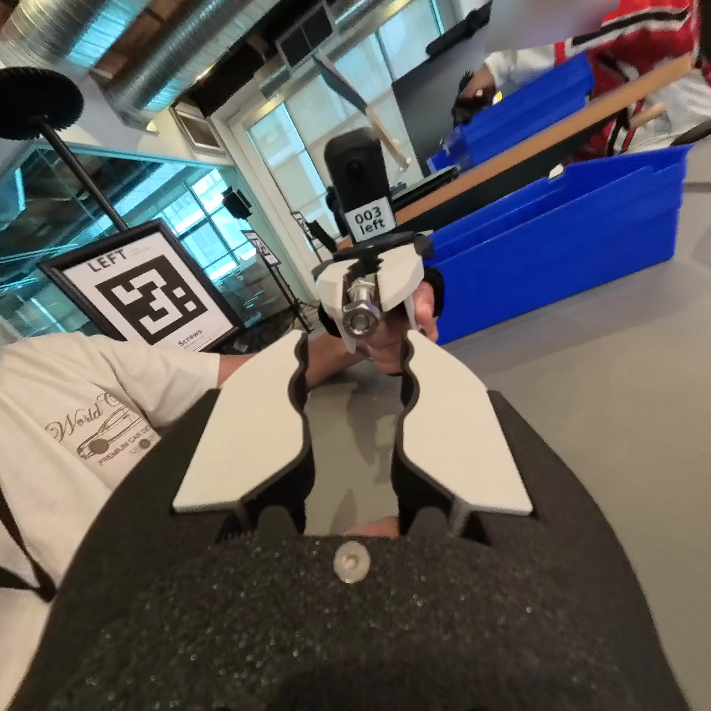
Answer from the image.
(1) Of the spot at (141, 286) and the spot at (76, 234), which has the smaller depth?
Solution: spot at (141, 286)
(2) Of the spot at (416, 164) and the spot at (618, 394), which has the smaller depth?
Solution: spot at (618, 394)
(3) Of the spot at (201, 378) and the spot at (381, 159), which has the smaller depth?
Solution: spot at (381, 159)
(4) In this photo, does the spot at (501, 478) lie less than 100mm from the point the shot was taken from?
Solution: yes
